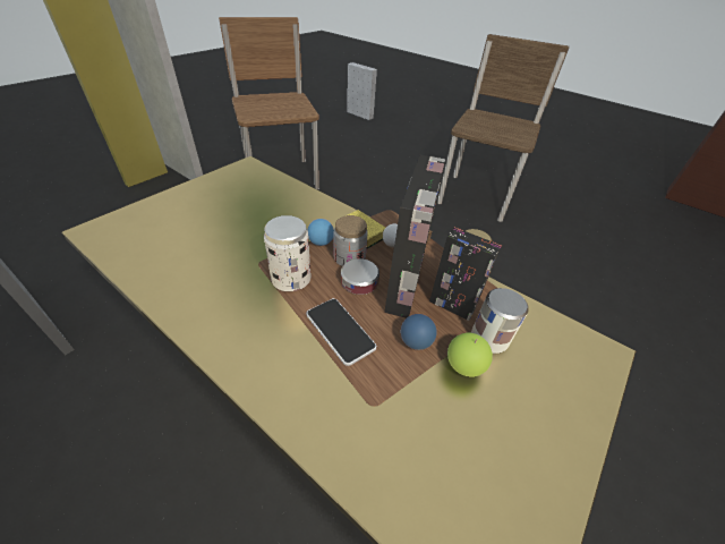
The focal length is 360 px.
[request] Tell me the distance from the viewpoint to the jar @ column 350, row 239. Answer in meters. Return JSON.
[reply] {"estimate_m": 0.78}
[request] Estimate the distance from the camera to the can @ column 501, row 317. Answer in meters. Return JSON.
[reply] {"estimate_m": 0.62}
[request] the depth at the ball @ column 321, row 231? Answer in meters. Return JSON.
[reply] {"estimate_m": 0.85}
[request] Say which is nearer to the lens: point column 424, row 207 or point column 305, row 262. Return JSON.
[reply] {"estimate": "point column 424, row 207"}
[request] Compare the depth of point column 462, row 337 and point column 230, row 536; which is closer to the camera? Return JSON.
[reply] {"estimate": "point column 462, row 337"}
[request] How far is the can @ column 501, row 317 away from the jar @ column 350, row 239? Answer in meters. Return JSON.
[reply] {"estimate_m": 0.34}
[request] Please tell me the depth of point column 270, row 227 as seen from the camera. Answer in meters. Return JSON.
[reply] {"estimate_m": 0.70}
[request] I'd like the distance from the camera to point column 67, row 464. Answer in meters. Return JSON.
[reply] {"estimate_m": 1.10}
